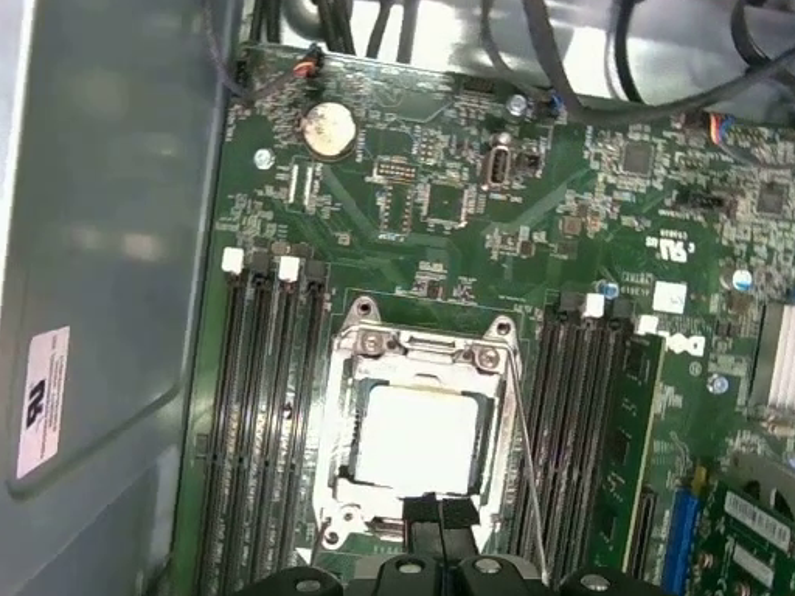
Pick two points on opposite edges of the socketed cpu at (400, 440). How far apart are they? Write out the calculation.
Real size ≈ 4.6 cm
Edge pixels: (359, 435), (475, 449)
Apparent size = sqrt((475 - 359)^2 + (449 - 435)^2) = 117 px
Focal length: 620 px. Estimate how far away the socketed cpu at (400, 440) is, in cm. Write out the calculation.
Depth = focal length * real size / apparent size = 620 * 4.6 / 117 = 24.4 cm
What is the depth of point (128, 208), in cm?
16.5
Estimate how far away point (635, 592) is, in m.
0.105
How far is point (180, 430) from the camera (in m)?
0.243
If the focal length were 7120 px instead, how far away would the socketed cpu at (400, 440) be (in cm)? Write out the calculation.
Depth = focal length * real size / apparent size = 7120 * 4.6 / 117 = 279.9 cm
